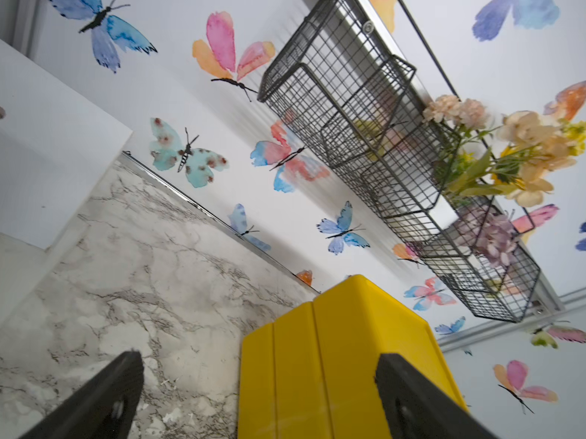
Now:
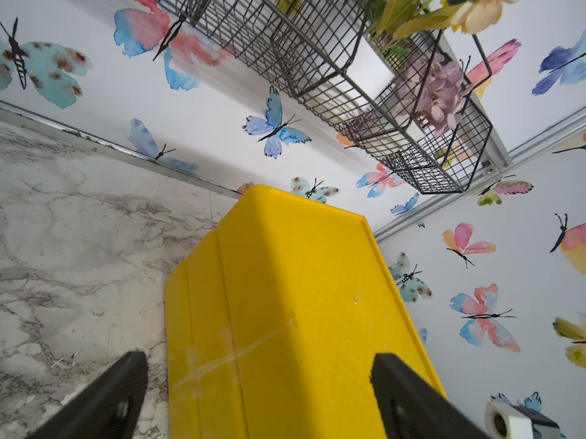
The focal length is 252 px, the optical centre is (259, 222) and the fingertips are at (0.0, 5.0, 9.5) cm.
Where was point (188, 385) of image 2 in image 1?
[265, 436]
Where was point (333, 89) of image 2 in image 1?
[415, 219]
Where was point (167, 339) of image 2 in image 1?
[239, 392]
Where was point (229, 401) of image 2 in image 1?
out of view
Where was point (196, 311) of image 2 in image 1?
[282, 367]
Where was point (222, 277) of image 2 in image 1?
[316, 340]
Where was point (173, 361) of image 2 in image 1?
[244, 415]
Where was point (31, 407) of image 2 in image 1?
[144, 414]
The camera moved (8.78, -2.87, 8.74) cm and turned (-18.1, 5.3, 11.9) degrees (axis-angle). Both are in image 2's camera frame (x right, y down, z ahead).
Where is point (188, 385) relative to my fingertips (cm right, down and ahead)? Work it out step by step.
Same point in image 1: (265, 436)
Lens distortion: small
Corrected for the turn = (265, 436) rotated by (18.1, -5.3, -11.9) degrees = (271, 323)
Shift in x = 271 − 188 = 83 px
Pixels from centre = 271 − 259 = 12 px
Depth = (focal length × move right − pixels from centre × move ahead) ÷ shift = (252 × 8.78 − 12 × 8.74) ÷ 83 = (2212.56 − 104.88) ÷ 83 = 2107.68 ÷ 83 = 25.4 cm
Right of the camera ≈ -7.1 cm
Down from the camera ≈ 15.5 cm
Offset = (right, down, depth) − fingertips = (-7.1, 15.5, 25.4) − (0.0, 5.0, 9.5) = (-7.1, 10.5, 15.9) cm
Between the fingers? no
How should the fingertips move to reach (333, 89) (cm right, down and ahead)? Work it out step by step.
Same point in image 1: (415, 219)
Lens distortion: small
Corrected for the turn = (415, 219) rotated by (18.1, -5.3, -11.9) degrees = (382, 108)
Shift in x = 382 − 333 = 49 px
Pixels from centre = 382 − 259 = 123 px
Depth = (focal length × move right − pixels from centre × move ahead) ÷ shift = (252 × 8.78 − 123 × 8.74) ÷ 49 = (2212.56 − 1075.02) ÷ 49 = 1137.54 ÷ 49 = 23.2 cm
Right of the camera ≈ 6.8 cm
Down from the camera ≈ -11.5 cm
Offset = (right, down, depth) − fingertips = (6.8, -11.5, 23.2) − (0.0, 5.0, 9.5) = (6.8, -16.5, 13.7) cm
Between the fingers? no
